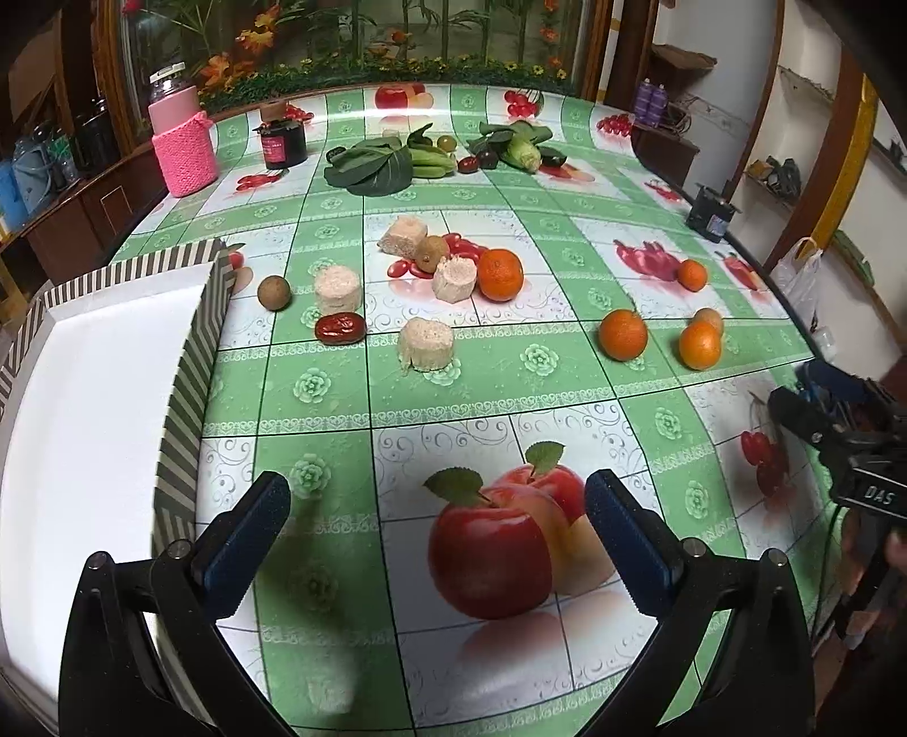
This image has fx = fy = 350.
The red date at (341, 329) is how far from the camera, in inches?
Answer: 7.1 in
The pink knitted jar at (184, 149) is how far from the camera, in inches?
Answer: 10.9 in
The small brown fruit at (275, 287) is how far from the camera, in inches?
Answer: 7.6 in
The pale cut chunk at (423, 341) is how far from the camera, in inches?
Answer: 6.9 in
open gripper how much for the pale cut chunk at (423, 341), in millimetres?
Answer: 28 mm
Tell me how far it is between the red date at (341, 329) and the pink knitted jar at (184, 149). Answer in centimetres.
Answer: 36.9 cm
